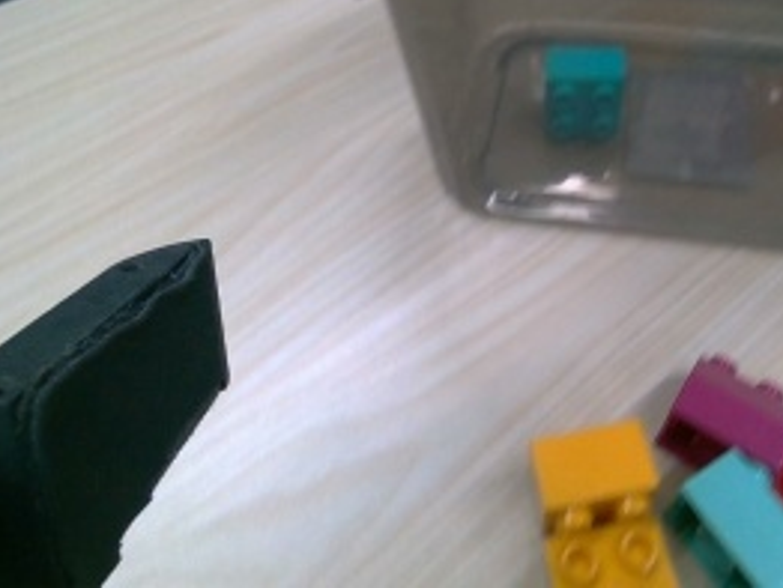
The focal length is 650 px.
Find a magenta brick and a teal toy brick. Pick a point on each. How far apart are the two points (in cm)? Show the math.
Magenta brick: at (730, 413), depth ≈ 17.9 cm
Teal toy brick: at (584, 70), depth ≈ 18.0 cm
Gap in the image plane ≈ 10.4 cm
Depth gap = 18.0 - 17.9 = 0.1 cm
Total distance = √(gap in the image plane² + depth gap²) = √(10.4² + 0.1²) = 10.4 cm
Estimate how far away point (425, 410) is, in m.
0.217
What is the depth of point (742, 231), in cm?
23.6
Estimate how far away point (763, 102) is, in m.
0.179
